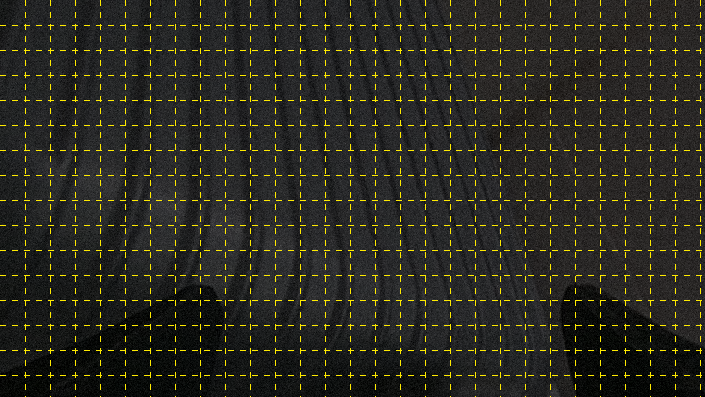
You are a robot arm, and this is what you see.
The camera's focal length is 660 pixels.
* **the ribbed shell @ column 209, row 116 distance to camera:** 257 millimeters
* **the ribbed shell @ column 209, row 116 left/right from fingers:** 74 millimeters to the left
